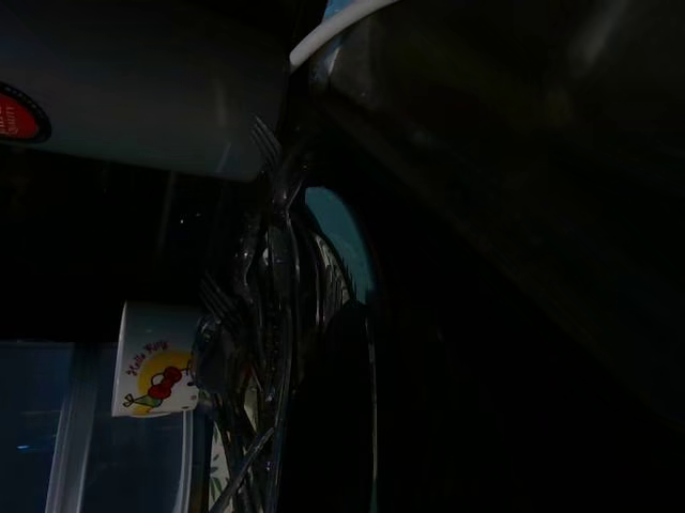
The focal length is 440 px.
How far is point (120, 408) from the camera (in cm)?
31.1
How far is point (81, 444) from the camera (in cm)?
35.3
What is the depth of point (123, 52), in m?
0.261
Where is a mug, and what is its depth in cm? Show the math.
Position in the image: (153, 378)
Edges: (154, 415), (160, 305)
Span in the image = √((160 − 154)² + (415 − 305)²) = 110 px
Physical span ≈ 8.1 cm
Depth = focal length × physical span ÷ span in the image = 440 × 8.1 ÷ 110 = 32.4 cm
